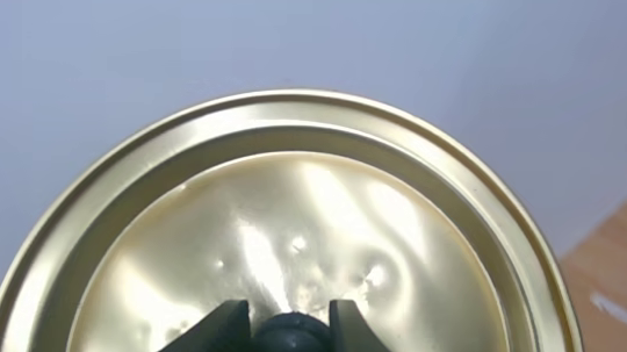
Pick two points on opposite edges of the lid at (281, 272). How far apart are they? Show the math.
Real span: about 16.8 cm
Edge pixels: (23, 247), (567, 300)
Span in pixels = sqrt((567 - 23)^2 + (300 - 247)^2) = 547 px
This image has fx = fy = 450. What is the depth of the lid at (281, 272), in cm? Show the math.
Distance from the camera = focal length * real span / span in pixels = 450 * 16.8 / 547 = 13.8 cm
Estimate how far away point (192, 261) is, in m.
0.147
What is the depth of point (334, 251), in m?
0.149
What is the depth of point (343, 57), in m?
0.285
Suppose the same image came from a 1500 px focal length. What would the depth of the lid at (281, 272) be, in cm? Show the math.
Distance from the camera = focal length * real span / span in pixels = 1500 * 16.8 / 547 = 46.1 cm
